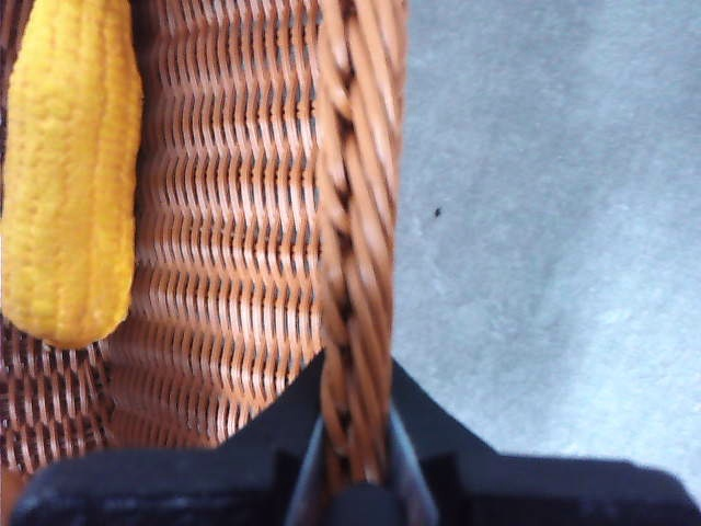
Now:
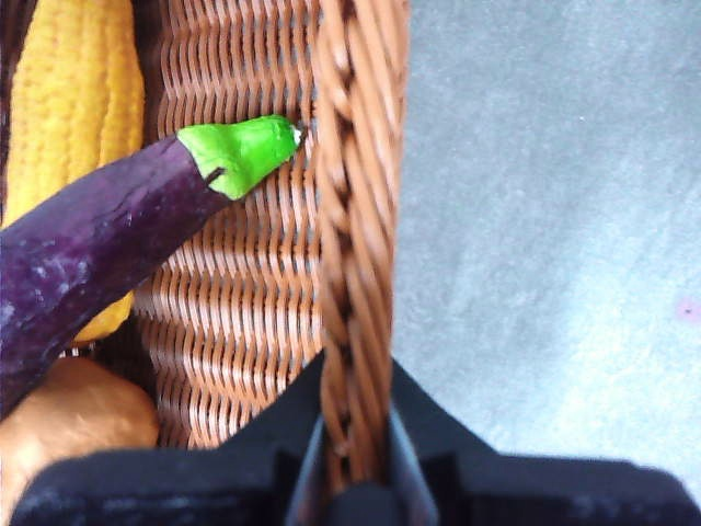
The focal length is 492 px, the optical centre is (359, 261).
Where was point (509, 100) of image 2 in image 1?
[623, 111]
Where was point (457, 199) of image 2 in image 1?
[556, 209]
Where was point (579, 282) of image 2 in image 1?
[677, 304]
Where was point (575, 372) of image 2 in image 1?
[661, 395]
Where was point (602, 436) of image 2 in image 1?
[681, 463]
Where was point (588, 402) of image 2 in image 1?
[671, 428]
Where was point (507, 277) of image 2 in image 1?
[601, 293]
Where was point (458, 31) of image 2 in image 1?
[576, 37]
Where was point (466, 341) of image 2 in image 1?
[549, 355]
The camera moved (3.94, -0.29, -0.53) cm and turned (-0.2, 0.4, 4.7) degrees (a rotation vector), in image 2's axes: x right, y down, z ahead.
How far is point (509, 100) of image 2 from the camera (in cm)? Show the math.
In image 1: (623, 111)
Lens distortion: small
With the camera's turn undone = (623, 111) rotated by (0.2, -0.4, -4.7) degrees = (606, 89)
Disparity in x = 606 - 509 = 97 px
Pixels from centre = 606 - 359 = 247 px
Depth = (focal length × move right - pixels from centre × move ahead) / disparity = (492 × 3.94 - 247 × (-0.53)) / 97 = (1938.48 - (-130.91)) / 97 = 2069.39 / 97 = 21.3 cm
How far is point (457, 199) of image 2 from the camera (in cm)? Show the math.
In image 1: (556, 209)
Lens distortion: small
With the camera's turn undone = (556, 209) rotated by (0.2, -0.4, -4.7) degrees = (547, 192)
Disparity in x = 547 - 457 = 90 px
Pixels from centre = 547 - 359 = 188 px
Depth = (focal length × move right - pixels from centre × move ahead) / disparity = (492 × 3.94 - 188 × (-0.53)) / 90 = (1938.48 - (-99.64)) / 90 = 2038.12 / 90 = 22.6 cm
